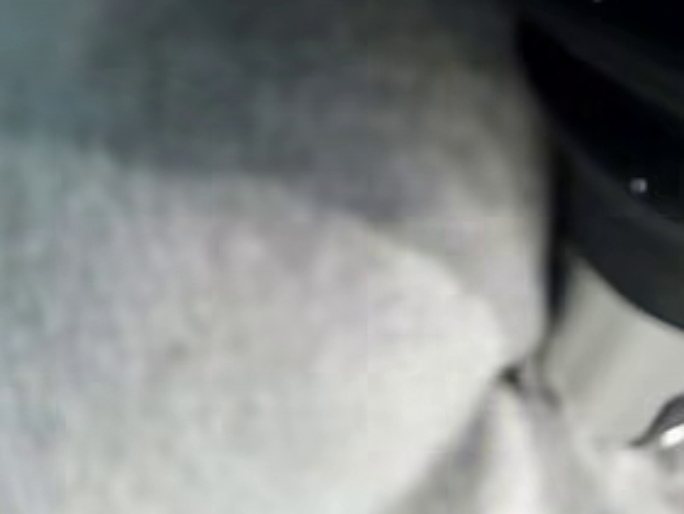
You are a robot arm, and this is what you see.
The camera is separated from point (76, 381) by 2.5 in.
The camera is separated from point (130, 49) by 2.6 in.
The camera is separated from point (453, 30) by 2.5 in.
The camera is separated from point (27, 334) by 2.5 in.
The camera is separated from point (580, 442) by 3.7 in.
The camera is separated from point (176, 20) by 2.6 in.
